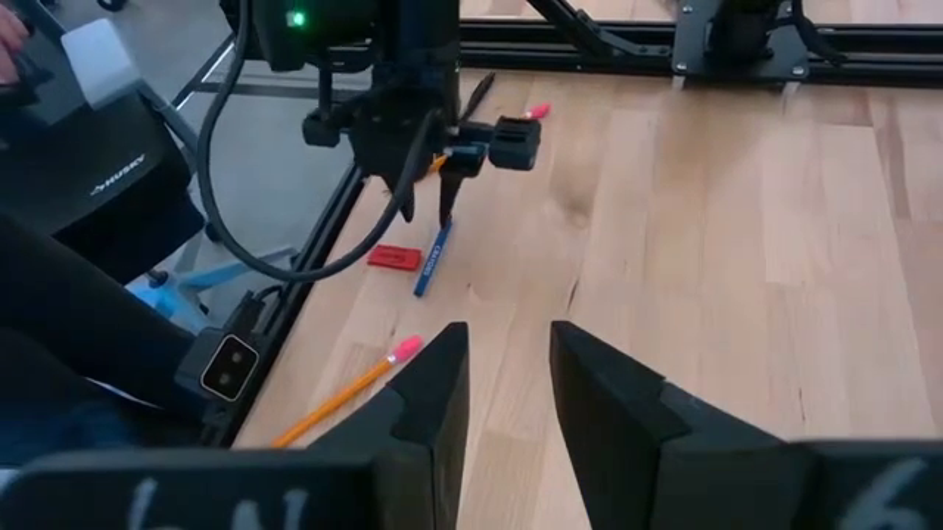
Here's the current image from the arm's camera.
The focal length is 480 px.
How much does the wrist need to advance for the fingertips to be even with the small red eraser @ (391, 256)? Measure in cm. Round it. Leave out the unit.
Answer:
32
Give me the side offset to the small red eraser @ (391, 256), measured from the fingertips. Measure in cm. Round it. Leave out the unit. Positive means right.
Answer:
-8
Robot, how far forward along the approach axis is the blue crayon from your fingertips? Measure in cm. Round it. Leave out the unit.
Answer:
34
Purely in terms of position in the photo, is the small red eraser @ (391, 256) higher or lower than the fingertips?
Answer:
higher
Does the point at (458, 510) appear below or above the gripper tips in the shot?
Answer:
below
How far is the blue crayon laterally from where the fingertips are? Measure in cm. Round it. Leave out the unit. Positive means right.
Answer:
-3
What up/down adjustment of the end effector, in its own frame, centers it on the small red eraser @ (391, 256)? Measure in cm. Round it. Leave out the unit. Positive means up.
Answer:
-9
